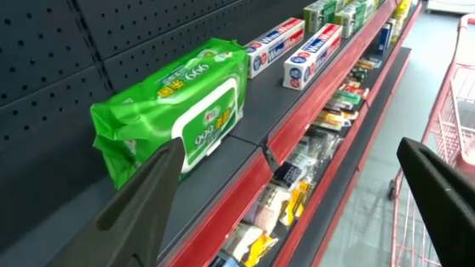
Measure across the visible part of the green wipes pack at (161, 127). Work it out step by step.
Physical span ≈ 19.1 cm
Edge pixels: (105, 159), (246, 80)
Apparent span = √((246 − 105)² + (159 − 80)²) = 162 px
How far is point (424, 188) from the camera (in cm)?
10.7
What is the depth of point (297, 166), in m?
0.778
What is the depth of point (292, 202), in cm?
76.3
